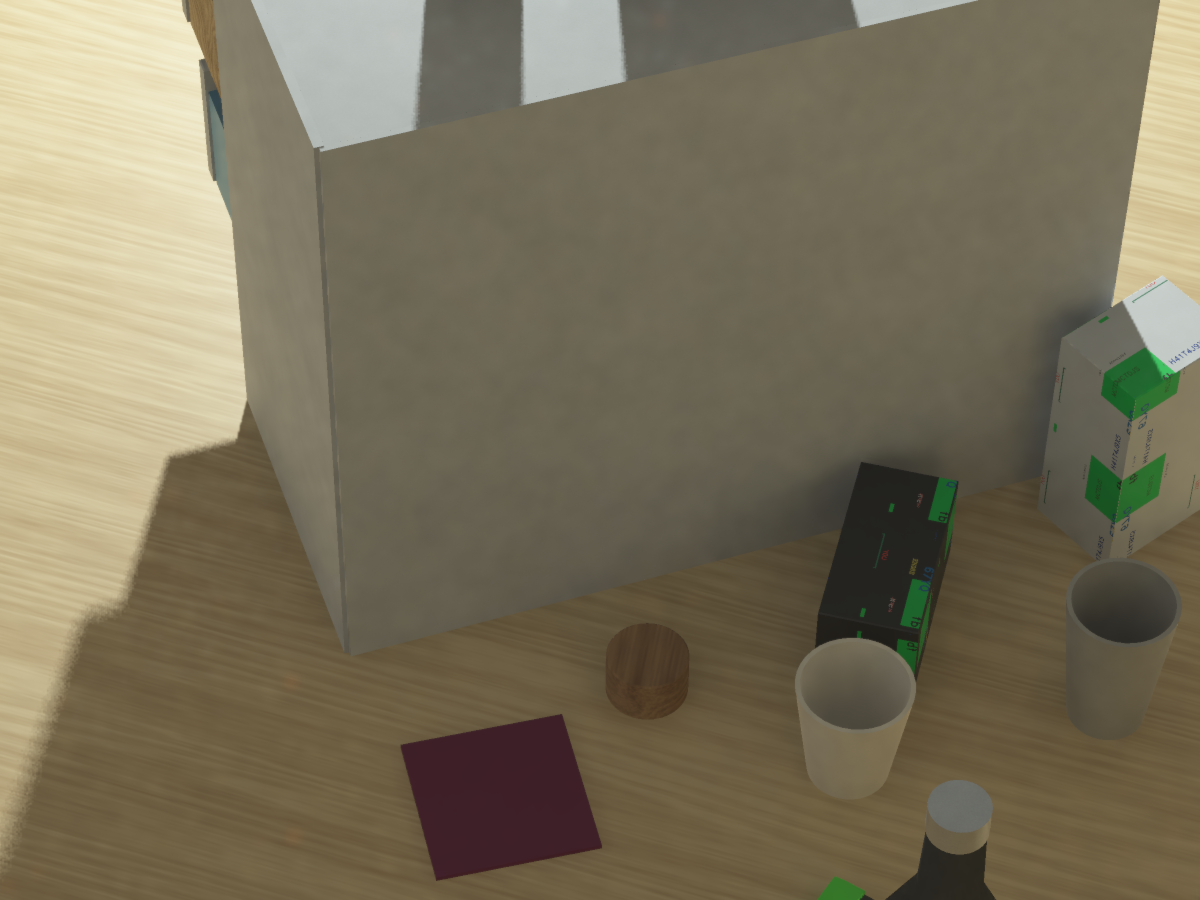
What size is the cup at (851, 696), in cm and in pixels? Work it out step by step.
Physical span ≈ 9.6 cm
Opposite edges: (821, 789), (870, 640)
Span in the image = √((870 - 821)² + (789 - 640)²) = 157 px
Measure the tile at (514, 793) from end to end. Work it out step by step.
Physical span ≈ 10.1 cm
Opposite edges: (418, 813), (581, 780)
Span in the image = √((581 - 418)² + (813 - 780)²) = 166 px
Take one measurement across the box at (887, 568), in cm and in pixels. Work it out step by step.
Physical span ≈ 6.8 cm
Opposite edges: (835, 555), (941, 582)
Span in the image = √((941 - 835)² + (582 - 555)²) = 109 px
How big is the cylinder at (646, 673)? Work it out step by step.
Physical span ≈ 5.9 cm
Opposite edges: (645, 719), (649, 623)
Span in the image = √((649 - 645)² + (719 - 623)²) = 96 px
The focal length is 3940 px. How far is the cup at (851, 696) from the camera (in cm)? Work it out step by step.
Distance from the camera = focal length × physical span / span in the image = 3940 × 9.6 / 157 = 240.9 cm
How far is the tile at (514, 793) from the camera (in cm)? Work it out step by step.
Distance from the camera = focal length × physical span / span in the image = 3940 × 10.1 / 166 = 239.7 cm
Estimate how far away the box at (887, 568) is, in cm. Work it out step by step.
Distance from the camera = focal length × physical span / span in the image = 3940 × 6.8 / 109 = 245.8 cm
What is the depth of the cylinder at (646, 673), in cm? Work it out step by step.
Distance from the camera = focal length × physical span / span in the image = 3940 × 5.9 / 96 = 242.1 cm
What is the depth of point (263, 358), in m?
2.48
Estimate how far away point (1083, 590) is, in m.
2.38
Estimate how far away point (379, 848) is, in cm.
235.8
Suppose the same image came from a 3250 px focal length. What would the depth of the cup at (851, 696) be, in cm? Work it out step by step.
Distance from the camera = focal length × physical span / span in the image = 3250 × 9.6 / 157 = 198.7 cm
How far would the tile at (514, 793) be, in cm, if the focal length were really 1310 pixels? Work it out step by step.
Distance from the camera = focal length × physical span / span in the image = 1310 × 10.1 / 166 = 79.7 cm
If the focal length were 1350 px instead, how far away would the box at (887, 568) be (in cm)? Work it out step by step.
Distance from the camera = focal length × physical span / span in the image = 1350 × 6.8 / 109 = 84.2 cm
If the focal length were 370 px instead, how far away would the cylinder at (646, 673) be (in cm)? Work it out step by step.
Distance from the camera = focal length × physical span / span in the image = 370 × 5.9 / 96 = 22.7 cm
